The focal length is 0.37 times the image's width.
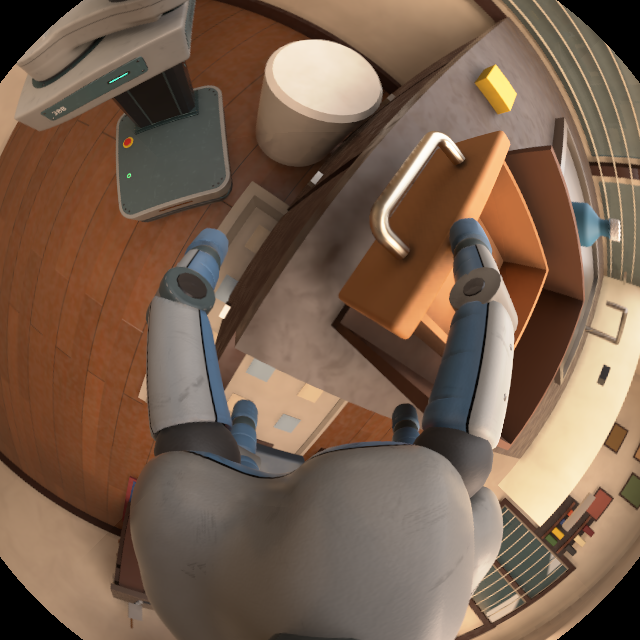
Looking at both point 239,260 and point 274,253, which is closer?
point 274,253

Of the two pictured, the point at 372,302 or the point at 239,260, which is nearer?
the point at 372,302

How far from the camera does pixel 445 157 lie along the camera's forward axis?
0.508 ft

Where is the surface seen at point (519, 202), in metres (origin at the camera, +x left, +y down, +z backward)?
(-0.175, -0.103, -0.141)

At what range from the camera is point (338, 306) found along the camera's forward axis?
236 millimetres

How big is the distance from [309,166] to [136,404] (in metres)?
1.62

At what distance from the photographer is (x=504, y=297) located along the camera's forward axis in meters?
0.06

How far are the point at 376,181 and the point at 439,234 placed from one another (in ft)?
0.41

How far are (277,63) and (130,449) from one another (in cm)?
217.2

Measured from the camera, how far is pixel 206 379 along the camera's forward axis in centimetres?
5.5

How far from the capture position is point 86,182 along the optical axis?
64.8 centimetres

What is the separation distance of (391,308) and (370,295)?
27mm

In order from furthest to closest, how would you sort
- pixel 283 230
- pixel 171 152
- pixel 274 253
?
pixel 171 152 → pixel 283 230 → pixel 274 253

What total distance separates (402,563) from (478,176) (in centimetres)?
17.9

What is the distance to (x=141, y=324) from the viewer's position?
97.5 cm

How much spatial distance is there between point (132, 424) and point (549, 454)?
246.7 cm

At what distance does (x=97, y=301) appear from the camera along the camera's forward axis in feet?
2.81

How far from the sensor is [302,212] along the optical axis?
44.3cm

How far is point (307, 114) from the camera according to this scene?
1.699 ft

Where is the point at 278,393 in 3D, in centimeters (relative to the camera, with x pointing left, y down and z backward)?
(23.3, 41.3, -129.4)

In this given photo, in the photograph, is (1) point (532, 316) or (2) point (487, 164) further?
(1) point (532, 316)

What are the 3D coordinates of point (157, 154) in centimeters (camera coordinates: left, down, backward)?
(59.8, -60.9, -59.0)

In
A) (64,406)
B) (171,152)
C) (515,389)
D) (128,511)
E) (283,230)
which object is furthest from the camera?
(128,511)
